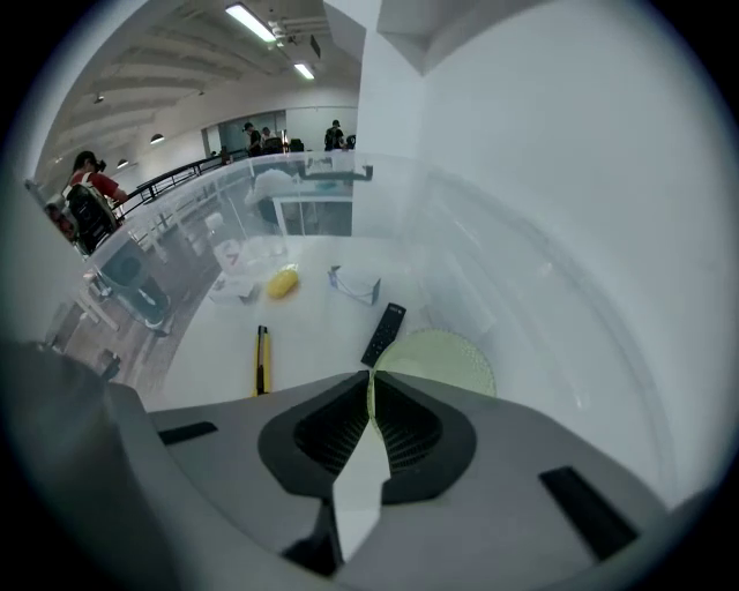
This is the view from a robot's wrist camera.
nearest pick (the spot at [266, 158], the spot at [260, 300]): the spot at [266, 158]
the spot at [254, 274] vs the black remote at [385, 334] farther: the spot at [254, 274]
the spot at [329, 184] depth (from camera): 37.8 cm
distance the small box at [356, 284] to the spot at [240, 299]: 28.5 cm
